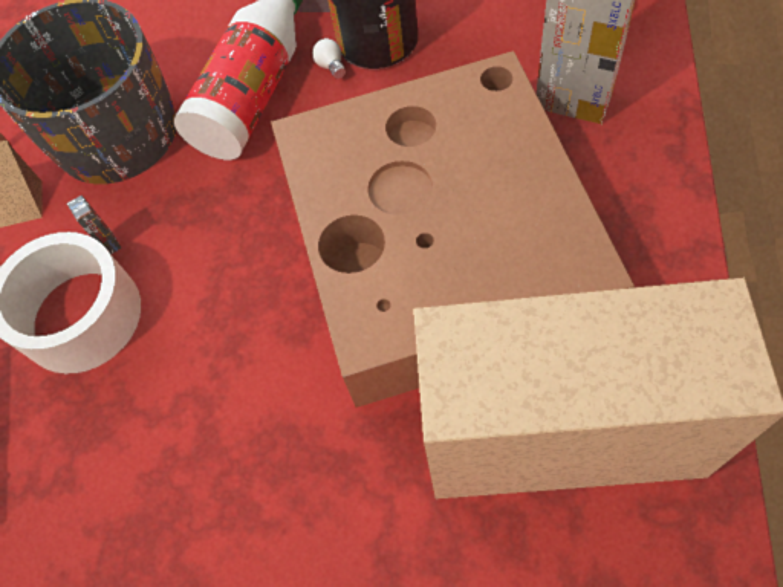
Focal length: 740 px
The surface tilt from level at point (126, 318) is 90 deg.
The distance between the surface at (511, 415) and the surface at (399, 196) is 0.216 m.
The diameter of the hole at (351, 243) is 0.047 m.
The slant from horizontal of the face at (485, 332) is 0 deg.
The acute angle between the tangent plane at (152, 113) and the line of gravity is 4 deg.
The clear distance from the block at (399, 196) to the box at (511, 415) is 0.005 m.
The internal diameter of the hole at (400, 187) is 0.046 m.
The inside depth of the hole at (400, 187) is 0.006 m.
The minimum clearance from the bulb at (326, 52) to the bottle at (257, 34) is 0.016 m.
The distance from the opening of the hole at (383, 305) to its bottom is 0.007 m.
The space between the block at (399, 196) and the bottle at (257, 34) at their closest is 0.035 m.
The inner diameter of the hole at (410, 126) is 0.038 m.
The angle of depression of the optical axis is 63 deg.
